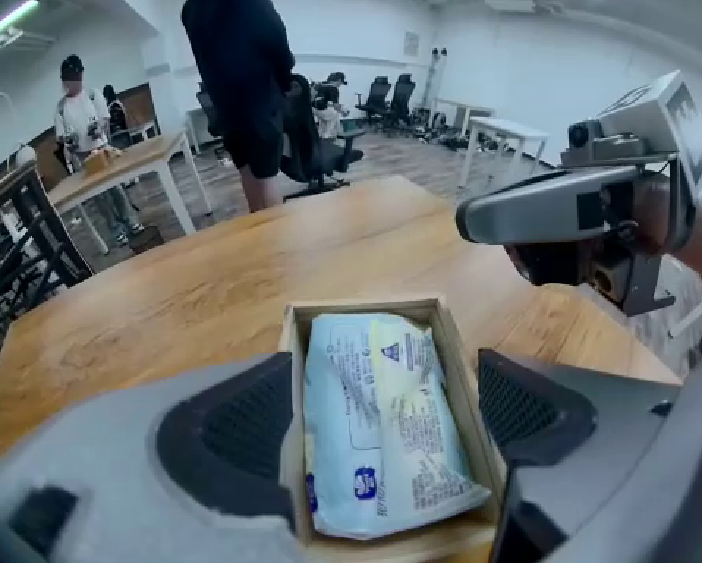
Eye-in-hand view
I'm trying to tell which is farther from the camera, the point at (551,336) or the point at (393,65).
The point at (393,65).
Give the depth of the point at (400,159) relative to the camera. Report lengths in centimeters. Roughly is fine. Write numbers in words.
Two hundred eighty-two centimetres.
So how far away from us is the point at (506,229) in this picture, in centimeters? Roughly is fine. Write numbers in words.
Nine centimetres.
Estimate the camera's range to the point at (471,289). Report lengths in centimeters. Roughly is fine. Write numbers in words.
Twenty-seven centimetres.
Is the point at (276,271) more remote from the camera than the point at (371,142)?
No.
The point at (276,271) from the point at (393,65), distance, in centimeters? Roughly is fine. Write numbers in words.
Six hundred twelve centimetres.
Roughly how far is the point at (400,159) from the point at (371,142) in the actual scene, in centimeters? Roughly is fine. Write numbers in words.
Eighty-two centimetres.
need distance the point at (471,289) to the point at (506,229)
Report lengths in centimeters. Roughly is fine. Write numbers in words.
Twenty centimetres.
